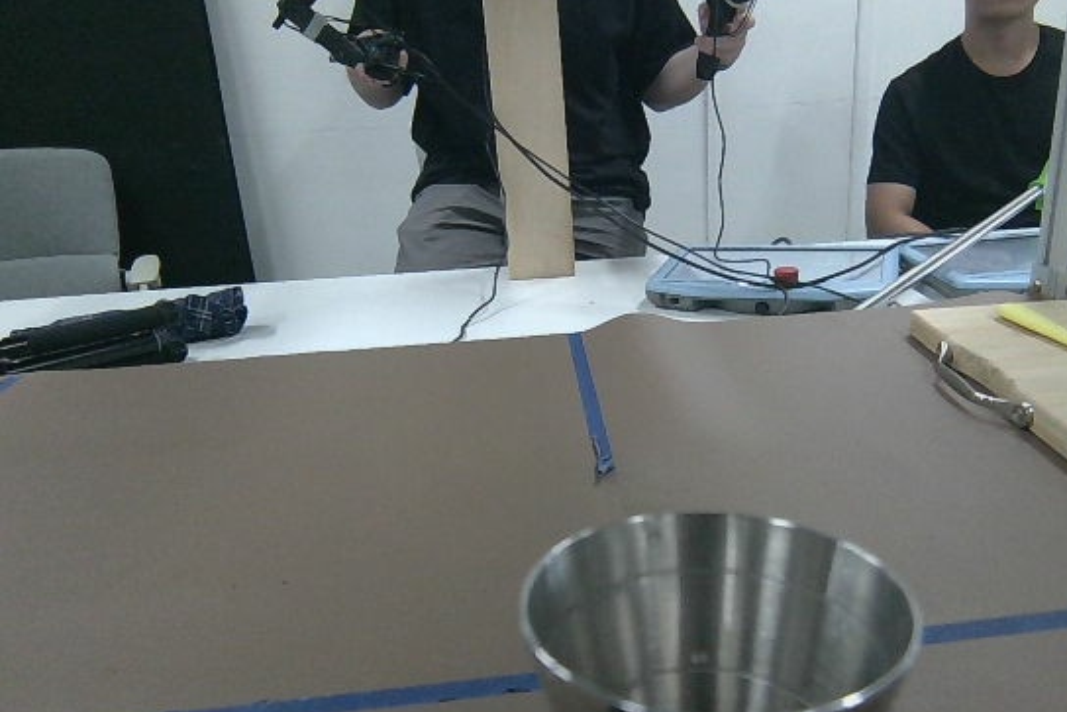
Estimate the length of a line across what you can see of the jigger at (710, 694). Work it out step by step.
Physical size: about 5.9 cm
Edges: (546, 694), (891, 694)
Size in pixels = 891 - 546 = 345 px
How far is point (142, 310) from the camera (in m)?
0.994
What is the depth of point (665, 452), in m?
0.493
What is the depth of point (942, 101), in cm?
177.6
